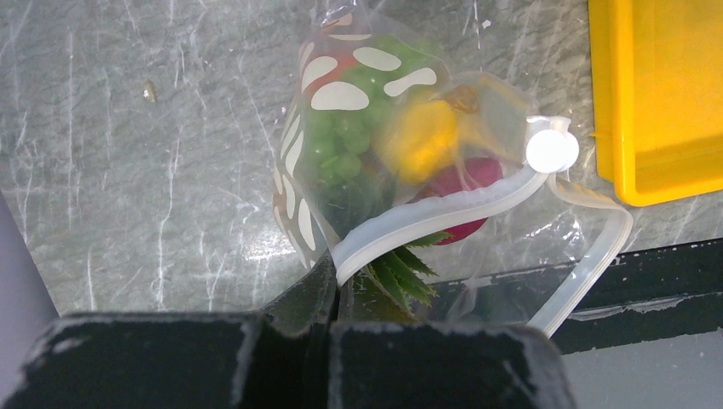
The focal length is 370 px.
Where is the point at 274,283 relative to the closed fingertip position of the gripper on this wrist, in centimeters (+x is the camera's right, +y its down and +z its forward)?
(-8.9, 6.8, 26.1)

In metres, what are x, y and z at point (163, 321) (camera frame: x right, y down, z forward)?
(-0.019, 0.011, 0.034)

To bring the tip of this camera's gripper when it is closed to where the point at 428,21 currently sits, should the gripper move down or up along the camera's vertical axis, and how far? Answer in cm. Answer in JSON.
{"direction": "up", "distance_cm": 18.7}

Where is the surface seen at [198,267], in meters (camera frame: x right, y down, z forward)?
(-0.180, 0.068, 0.405)

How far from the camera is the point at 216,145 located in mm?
367

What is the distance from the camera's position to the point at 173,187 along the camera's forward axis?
0.379 m

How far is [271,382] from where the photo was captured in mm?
41

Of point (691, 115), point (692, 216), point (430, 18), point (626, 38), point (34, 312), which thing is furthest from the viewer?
point (34, 312)

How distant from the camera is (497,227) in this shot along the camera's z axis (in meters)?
0.395

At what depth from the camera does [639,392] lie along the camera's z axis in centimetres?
44.8

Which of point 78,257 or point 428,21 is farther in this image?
point 78,257

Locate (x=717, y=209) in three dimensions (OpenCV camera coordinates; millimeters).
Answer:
(378, 3, 385)

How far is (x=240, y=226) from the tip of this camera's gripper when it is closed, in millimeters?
271

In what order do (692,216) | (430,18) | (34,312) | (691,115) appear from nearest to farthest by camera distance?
(430,18) → (691,115) → (692,216) → (34,312)

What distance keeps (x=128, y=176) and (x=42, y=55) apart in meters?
0.131

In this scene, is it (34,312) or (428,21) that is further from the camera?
(34,312)

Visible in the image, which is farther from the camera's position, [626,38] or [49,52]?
[49,52]

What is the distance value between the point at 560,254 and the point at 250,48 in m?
0.383

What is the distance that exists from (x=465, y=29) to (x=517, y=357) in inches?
14.26

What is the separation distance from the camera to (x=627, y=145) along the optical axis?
30.7 centimetres

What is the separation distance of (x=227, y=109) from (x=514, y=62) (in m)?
0.279

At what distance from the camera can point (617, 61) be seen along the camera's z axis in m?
0.288

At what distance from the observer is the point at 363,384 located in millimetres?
31

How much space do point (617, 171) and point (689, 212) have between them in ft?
0.477

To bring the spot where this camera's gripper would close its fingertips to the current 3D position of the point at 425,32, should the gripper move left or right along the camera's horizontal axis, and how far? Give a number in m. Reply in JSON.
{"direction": "right", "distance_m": 0.066}

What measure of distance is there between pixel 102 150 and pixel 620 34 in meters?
0.476

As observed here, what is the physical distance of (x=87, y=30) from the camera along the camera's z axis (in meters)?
0.337
